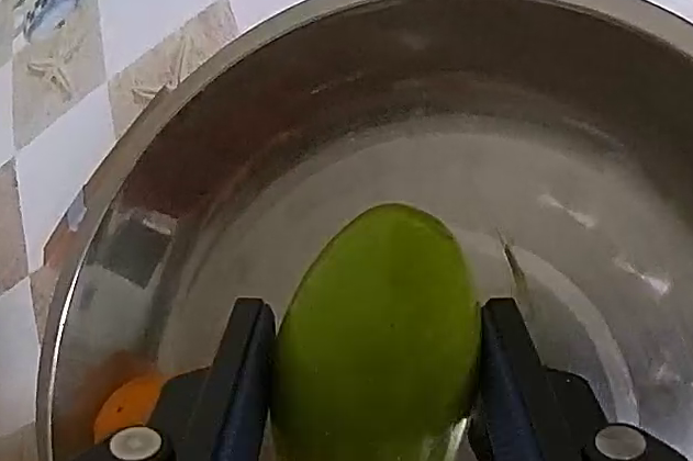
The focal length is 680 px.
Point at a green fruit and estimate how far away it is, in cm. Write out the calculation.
Location: (380, 334)
Opposite edges: (275, 353), (477, 364)
Span in pixels = √((477 - 275)² + (364 - 353)²) = 202 px
True span ≈ 3.3 cm
Depth = focal length · true span / span in pixels = 680 · 3.3 / 202 = 11.1 cm
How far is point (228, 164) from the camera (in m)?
0.20
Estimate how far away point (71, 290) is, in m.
0.19
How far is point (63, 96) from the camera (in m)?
0.28
